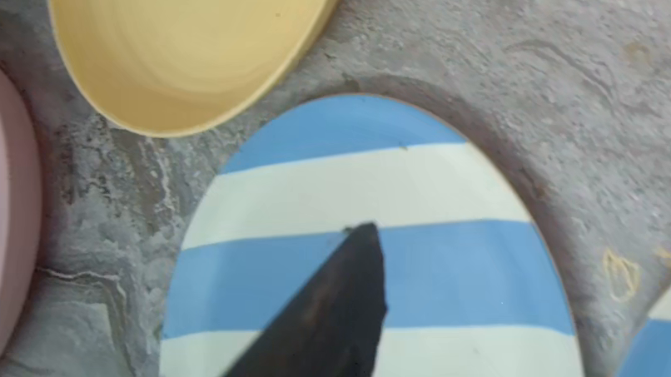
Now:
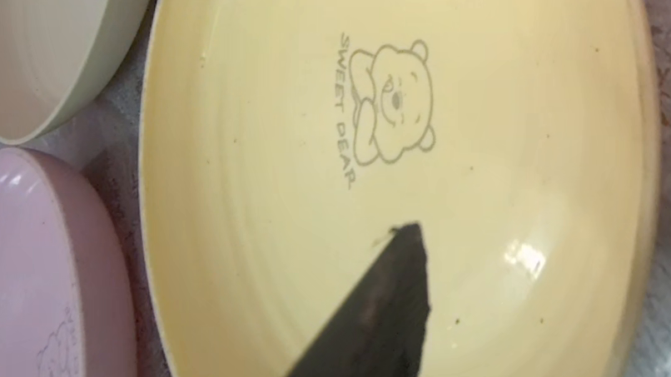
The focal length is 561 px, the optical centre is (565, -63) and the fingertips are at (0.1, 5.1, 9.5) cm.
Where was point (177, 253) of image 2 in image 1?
[82, 41]
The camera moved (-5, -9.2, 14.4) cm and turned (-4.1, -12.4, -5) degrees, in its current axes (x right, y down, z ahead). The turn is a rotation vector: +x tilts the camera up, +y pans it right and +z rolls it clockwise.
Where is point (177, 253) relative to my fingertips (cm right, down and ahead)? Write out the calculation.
In image 1: (82, 41)
Lens distortion: small
With the camera's turn undone = (82, 41) rotated by (4.1, 12.4, 5) degrees = (261, -43)
Disparity in y = -43 − 253 = -296 px
Pixels from centre = -43 − (-63) = 20 px
Depth = (focal length × move down − pixels from centre × move ahead) ÷ disparity = (561 × (-9.2) − 20 × 14.4) ÷ (-296) = (-5161.2 − 288) ÷ (-296) = -5449.2 ÷ (-296) = 18.4 cm
Right of the camera ≈ -12.8 cm
Down from the camera ≈ 9.7 cm
Offset = (right, down, depth) − fingertips = (-12.8, 9.7, 18.4) − (0.1, 5.1, 9.5) = (-12.9, 4.6, 8.9) cm
Between the fingers? no
